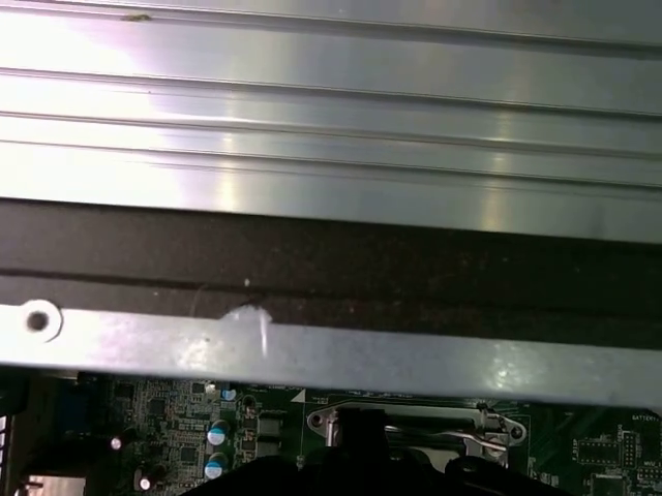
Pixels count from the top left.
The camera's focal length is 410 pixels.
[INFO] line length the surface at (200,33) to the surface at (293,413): 202 millimeters
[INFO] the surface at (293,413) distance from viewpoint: 191 millimeters
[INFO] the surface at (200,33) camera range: 217 millimeters
